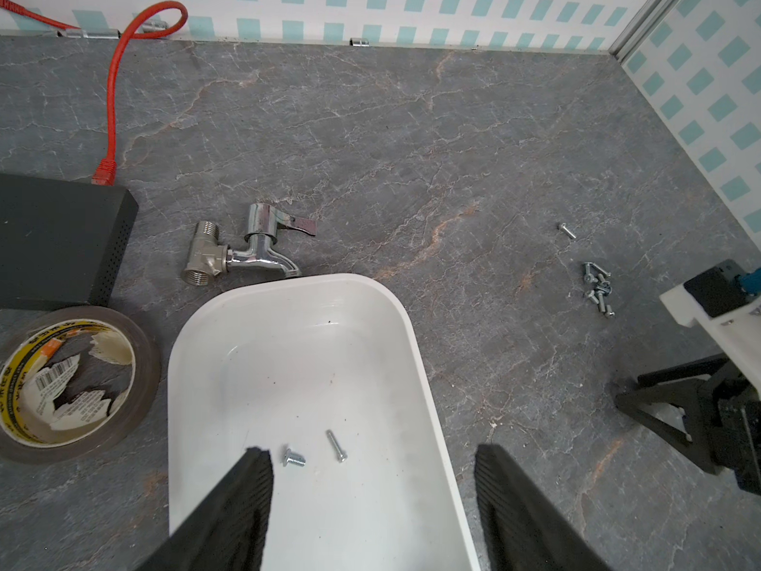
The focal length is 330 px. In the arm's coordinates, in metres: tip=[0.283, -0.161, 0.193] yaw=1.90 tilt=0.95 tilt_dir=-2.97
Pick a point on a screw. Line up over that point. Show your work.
Screw: pixel (340, 454)
Spot straight below the gripper: (321, 462)
Gap right in the image: about 0.014 m
Gap up in the image: about 0.005 m
Image right, in the arm's axes = (cos(yaw), sin(yaw)) = (cos(1.90), sin(1.90)) = (-0.323, 0.946)
Image up, in the arm's axes = (-sin(yaw), cos(yaw)) = (-0.946, -0.323)
Move = gap right * image right + gap up * image up = 0.014 * (-0.323, 0.946) + 0.005 * (-0.946, -0.323) = (-0.009, 0.012) m
Target = tip + move = (0.283, -0.161) + (-0.009, 0.012) = (0.274, -0.149) m
Distance to move = sqrt((-0.009)^2 + 0.012^2) = 0.015 m
Lined up already (within 0.02 m)? 0.015 < 0.02, so yes
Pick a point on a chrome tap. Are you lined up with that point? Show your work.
Chrome tap: pixel (211, 260)
Spot straight below the gripper: (321, 462)
Gap right in the image: about -0.103 m
Gap up in the image: about 0.143 m
Image right, in the arm's axes = (cos(yaw), sin(yaw)) = (cos(1.90), sin(1.90)) = (-0.323, 0.946)
Image up, in the arm's axes = (-sin(yaw), cos(yaw)) = (-0.946, -0.323)
Move = gap right * image right + gap up * image up = -0.103 * (-0.323, 0.946) + 0.143 * (-0.946, -0.323) = (-0.102, -0.144) m
Target = tip + move = (0.283, -0.161) + (-0.102, -0.144) = (0.181, -0.305) m
Distance to move = sqrt((-0.102)^2 + (-0.144)^2) = 0.176 m
Lined up (within 0.02 m)? 0.176 >= 0.02, so no
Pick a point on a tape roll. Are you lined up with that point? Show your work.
Tape roll: pixel (68, 383)
Spot straight below the gripper: (321, 462)
Gap right in the image: about -0.187 m
Gap up in the image: about 0.049 m
Image right, in the arm's axes = (cos(yaw), sin(yaw)) = (cos(1.90), sin(1.90)) = (-0.323, 0.946)
Image up, in the arm's axes = (-sin(yaw), cos(yaw)) = (-0.946, -0.323)
Move = gap right * image right + gap up * image up = -0.187 * (-0.323, 0.946) + 0.049 * (-0.946, -0.323) = (0.014, -0.193) m
Target = tip + move = (0.283, -0.161) + (0.014, -0.193) = (0.297, -0.354) m
Distance to move = sqrt(0.014^2 + (-0.193)^2) = 0.194 m
Lined up (within 0.02 m)? 0.194 >= 0.02, so no
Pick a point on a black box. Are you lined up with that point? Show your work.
Black box: pixel (3, 239)
Spot straight below the gripper: (321, 462)
Gap right in the image: about -0.248 m
Gap up in the image: about 0.141 m
Image right, in the arm's axes = (cos(yaw), sin(yaw)) = (cos(1.90), sin(1.90)) = (-0.323, 0.946)
Image up, in the arm's axes = (-sin(yaw), cos(yaw)) = (-0.946, -0.323)
Move = gap right * image right + gap up * image up = -0.248 * (-0.323, 0.946) + 0.141 * (-0.946, -0.323) = (-0.053, -0.280) m
Target = tip + move = (0.283, -0.161) + (-0.053, -0.280) = (0.230, -0.441) m
Distance to move = sqrt((-0.053)^2 + (-0.280)^2) = 0.285 m
Lined up (within 0.02 m)? 0.285 >= 0.02, so no
